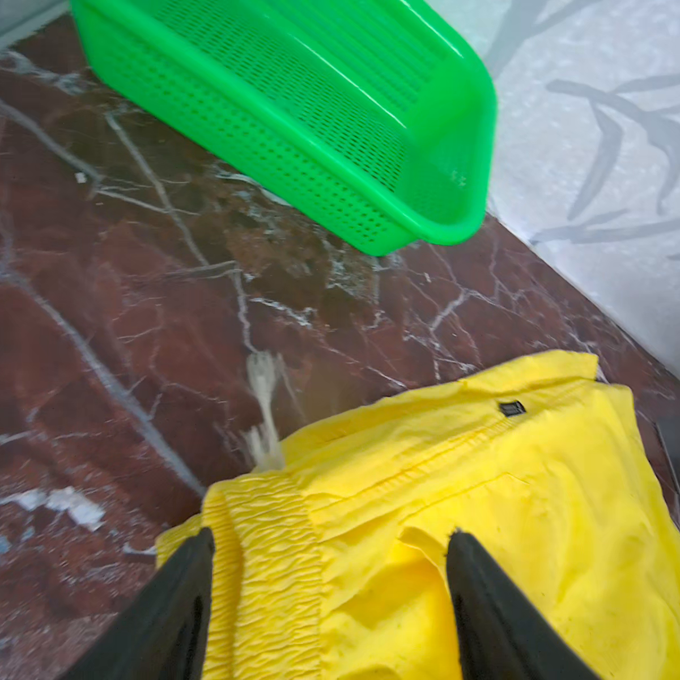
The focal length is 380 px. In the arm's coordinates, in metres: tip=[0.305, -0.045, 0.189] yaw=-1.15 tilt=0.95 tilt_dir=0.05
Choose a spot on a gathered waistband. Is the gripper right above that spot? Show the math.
Gathered waistband: pixel (269, 530)
Where the gripper would land: (227, 531)
Offset right in the image ≈ 0.022 m
Offset up in the image ≈ 0.000 m
Image right, in the arm's axes = (cos(yaw), sin(yaw)) = (cos(-1.15), sin(-1.15)) = (0.408, -0.913)
Image up, in the arm's axes = (-sin(yaw), cos(yaw)) = (0.913, 0.408)
Move = offset right × image right + offset up × image up = 0.022 × (0.408, -0.913) + 0.000 × (0.913, 0.408) = (0.009, -0.020) m
Goal = tip + move = (0.305, -0.045) + (0.009, -0.020) = (0.314, -0.065) m
Length of the move = √(0.009² + (-0.020)²) = 0.022 m
Lined up (within 0.02 m)? 0.022 ≥ 0.02, so no
